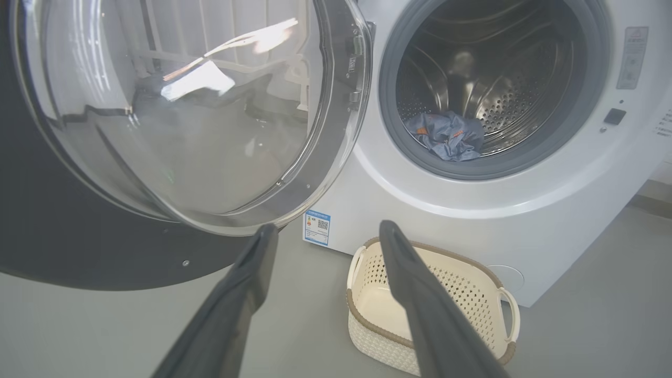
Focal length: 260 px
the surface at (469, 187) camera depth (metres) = 0.481
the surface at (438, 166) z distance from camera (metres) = 0.480
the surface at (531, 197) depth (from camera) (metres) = 0.449
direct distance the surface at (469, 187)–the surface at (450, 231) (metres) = 0.100
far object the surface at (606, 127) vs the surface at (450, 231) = surface at (450, 231)
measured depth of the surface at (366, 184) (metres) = 0.523
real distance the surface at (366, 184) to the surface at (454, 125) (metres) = 0.215
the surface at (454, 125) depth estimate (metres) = 0.509
